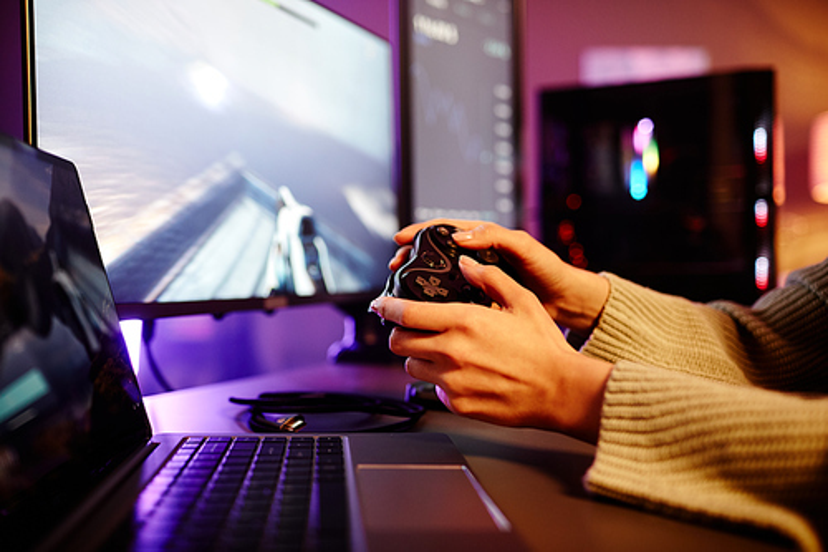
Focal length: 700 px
Input: Of the black cable seen at [328, 406] and the black game controller, which one is farther from the camera? Tell me briefly.
Output: Probably the black cable.
Input: How much further from the camera does the spot at [325, 113] appear to be than the spot at [598, 289]? Round it. Tell me briefly.
Output: About 13cm.
Input: Compute the norm of the vector from the black cable seen at [328, 406] to the black game controller seen at [441, 269]. Round it. Tell me briefly.
Output: Best guess: 21cm.
Input: Does the spot at [789, 423] lie beyond 90cm of the camera? (yes/no)
Output: No
Input: Estimate depth: the spot at [371, 269]. Round it. Tell me briefly.
Output: Estimated at 104cm.
